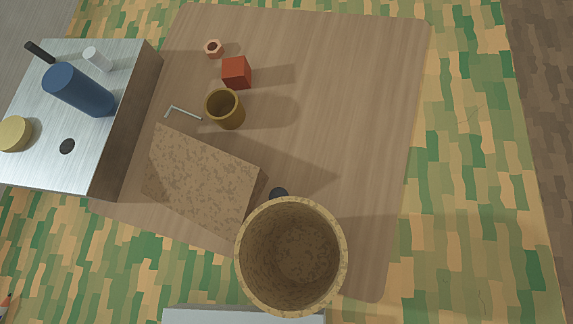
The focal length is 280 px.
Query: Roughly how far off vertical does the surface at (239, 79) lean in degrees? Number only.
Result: 1
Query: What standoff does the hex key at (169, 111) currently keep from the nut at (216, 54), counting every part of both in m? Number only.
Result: 0.068
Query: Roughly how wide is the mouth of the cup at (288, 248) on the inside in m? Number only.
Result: 0.064
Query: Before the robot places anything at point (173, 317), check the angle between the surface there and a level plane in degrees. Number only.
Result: 0
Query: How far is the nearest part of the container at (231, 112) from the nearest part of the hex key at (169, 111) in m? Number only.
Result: 0.015
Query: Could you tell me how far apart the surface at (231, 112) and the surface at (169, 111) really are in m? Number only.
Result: 0.089
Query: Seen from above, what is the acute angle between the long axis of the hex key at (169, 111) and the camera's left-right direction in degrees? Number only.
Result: 27
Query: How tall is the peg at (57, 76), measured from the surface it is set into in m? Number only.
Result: 0.046
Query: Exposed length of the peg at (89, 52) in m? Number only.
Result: 0.022
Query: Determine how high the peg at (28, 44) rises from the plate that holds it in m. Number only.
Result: 0.026
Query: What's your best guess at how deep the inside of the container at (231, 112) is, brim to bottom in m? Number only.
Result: 0.026
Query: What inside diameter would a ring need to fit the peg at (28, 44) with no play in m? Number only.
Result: 0.010
